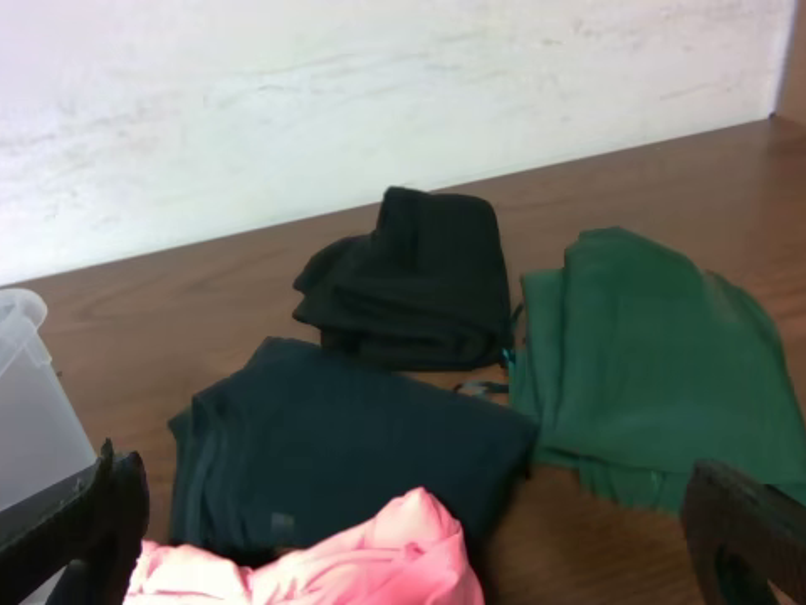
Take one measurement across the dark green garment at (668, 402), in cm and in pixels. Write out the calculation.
Physical span ≈ 13.7 cm
Edges: (666, 508), (671, 251)
Apparent span = √((671 − 666)² + (508 − 251)²) = 257 px
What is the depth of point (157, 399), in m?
0.394
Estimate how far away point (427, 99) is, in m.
0.581
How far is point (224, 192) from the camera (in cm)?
59.5
